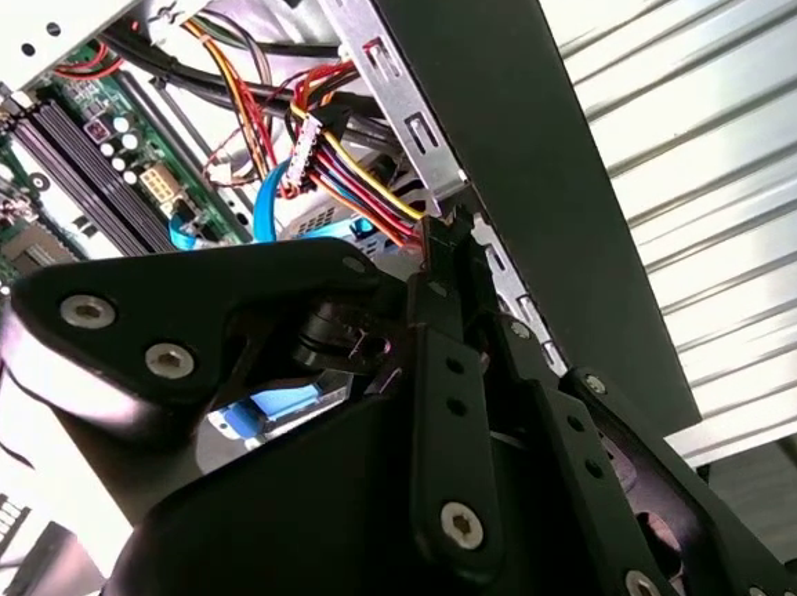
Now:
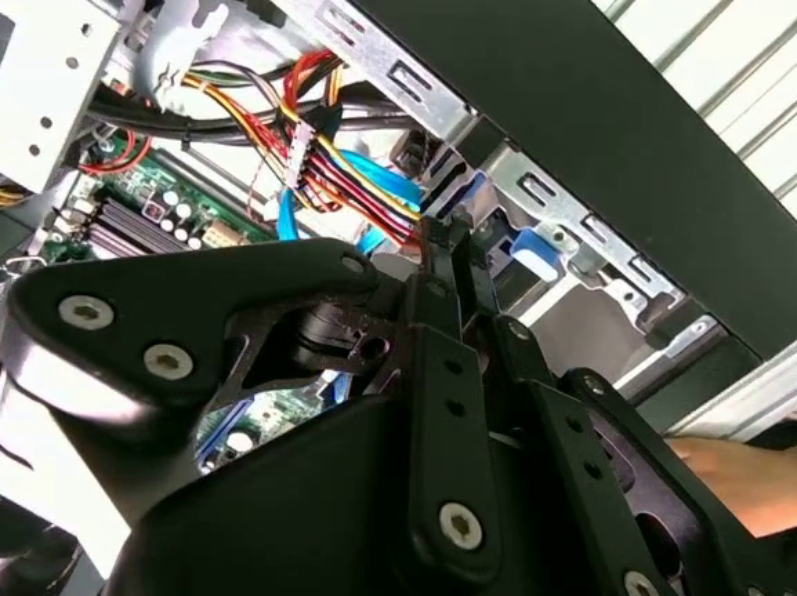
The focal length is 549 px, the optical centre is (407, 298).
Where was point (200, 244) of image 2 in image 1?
[135, 181]
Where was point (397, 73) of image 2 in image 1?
[413, 122]
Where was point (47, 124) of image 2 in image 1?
[54, 31]
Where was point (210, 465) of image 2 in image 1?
hidden
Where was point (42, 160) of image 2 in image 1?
[33, 62]
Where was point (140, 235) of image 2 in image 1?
[73, 149]
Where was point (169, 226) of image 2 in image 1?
[108, 152]
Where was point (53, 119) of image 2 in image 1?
[62, 28]
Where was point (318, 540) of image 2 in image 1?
on the gripper
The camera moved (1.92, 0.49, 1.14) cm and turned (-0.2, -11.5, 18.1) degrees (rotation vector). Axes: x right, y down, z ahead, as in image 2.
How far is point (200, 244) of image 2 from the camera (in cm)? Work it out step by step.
In image 1: (135, 181)
Lens distortion: small
Without the rotation = (135, 181) rotated by (0.2, 11.5, -18.1) degrees = (239, 255)
Disparity in x = 239 − 200 = 39 px
Pixels from centre = 239 − 407 = -168 px
Depth = (focal length × move right − pixels from centre × move ahead) ÷ disparity = (549 × 1.92 − (-168) × 1.14) ÷ 39 = (1054.08 − (-191.52)) ÷ 39 = 1245.6 ÷ 39 = 31.9 cm
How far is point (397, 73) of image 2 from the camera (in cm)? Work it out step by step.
In image 1: (413, 122)
Lens distortion: small
Without the rotation = (413, 122) rotated by (0.2, 11.5, -18.1) degrees = (466, 107)
Disparity in x = 466 − 397 = 69 px
Pixels from centre = 466 − 407 = 59 px
Depth = (focal length × move right − pixels from centre × move ahead) ÷ disparity = (549 × 1.92 − 59 × 1.14) ÷ 69 = (1054.08 − 67.26) ÷ 69 = 986.82 ÷ 69 = 14.3 cm
